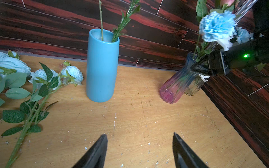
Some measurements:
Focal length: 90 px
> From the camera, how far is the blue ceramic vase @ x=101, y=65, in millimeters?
248 mm from the camera.
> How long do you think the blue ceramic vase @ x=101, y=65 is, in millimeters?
It's 219 mm long.
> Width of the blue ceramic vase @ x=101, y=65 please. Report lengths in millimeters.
Looks like 83 mm.
